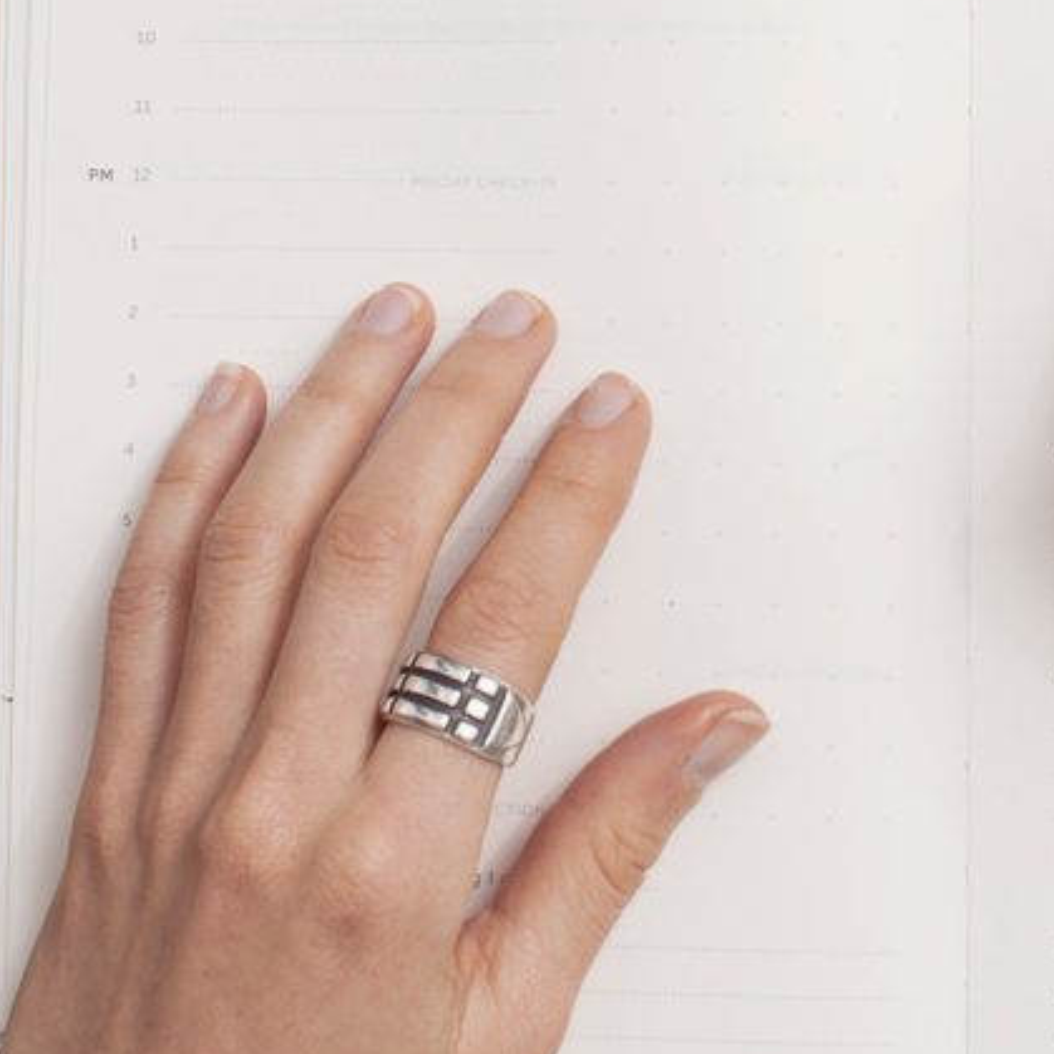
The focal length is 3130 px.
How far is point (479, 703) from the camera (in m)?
0.45
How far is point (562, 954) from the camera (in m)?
0.46
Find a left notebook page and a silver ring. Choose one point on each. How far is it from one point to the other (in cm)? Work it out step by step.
Left notebook page: at (569, 139), depth: about 47.9 cm
Silver ring: at (461, 705), depth: about 45.2 cm
Gap in the image plane: about 8.3 cm
Depth gap = 47.9 - 45.2 = 2.7 cm
Straight-line distance = sqrt(gap in the image plane^2 + depth gap^2) = sqrt(8.3^2 + 2.7^2) = 8.7 cm
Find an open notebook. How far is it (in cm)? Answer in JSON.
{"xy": [919, 293], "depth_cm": 47.8}
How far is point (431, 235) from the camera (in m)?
0.48
